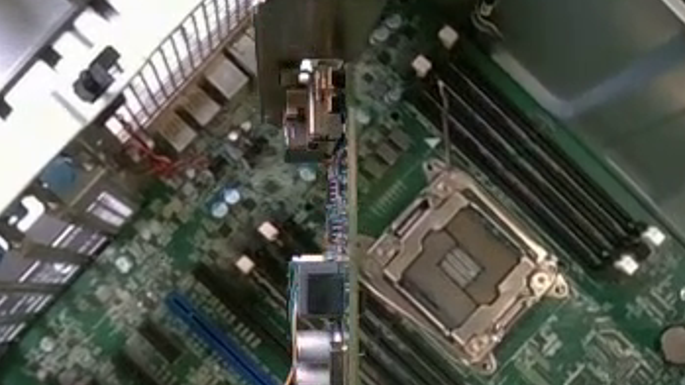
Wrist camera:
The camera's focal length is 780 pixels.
<question>Suppose the picture is shown in a mirror. Does the processor socket then appear on the left?
[A] yes [B] no</question>
<answer>A</answer>
<question>To look directly at the motherboard at (540, 327), should a person sharing the camera's viewpoint turn right or left?
[A] right [B] left</question>
<answer>A</answer>
